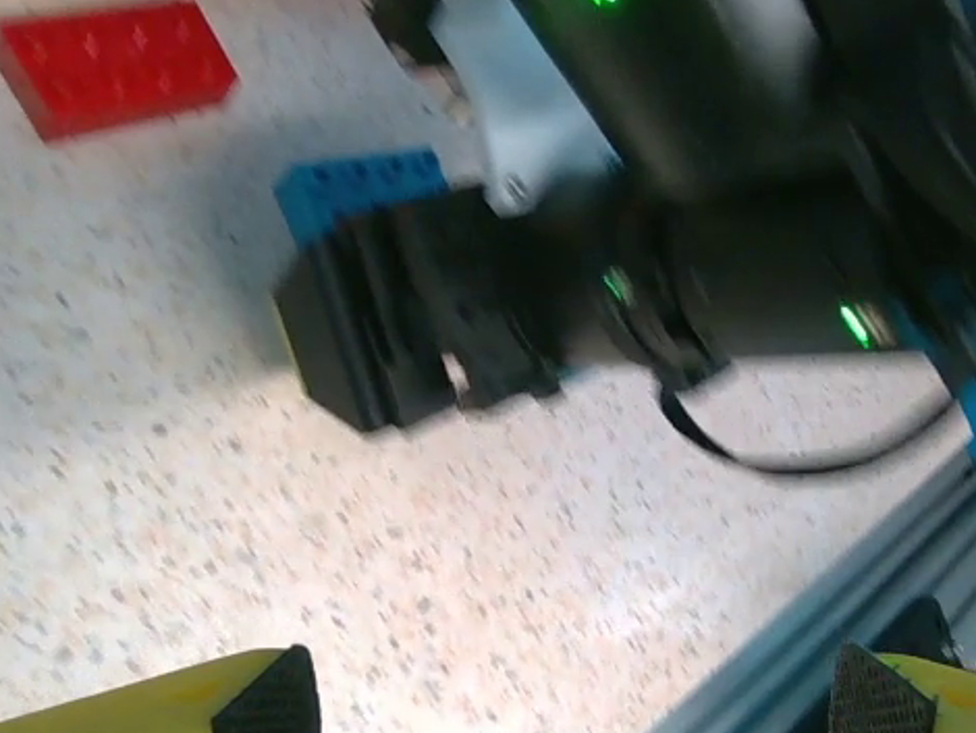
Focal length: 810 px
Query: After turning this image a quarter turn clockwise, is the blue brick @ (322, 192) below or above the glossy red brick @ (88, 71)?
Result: below
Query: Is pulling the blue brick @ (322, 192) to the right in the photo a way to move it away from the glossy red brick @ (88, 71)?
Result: yes
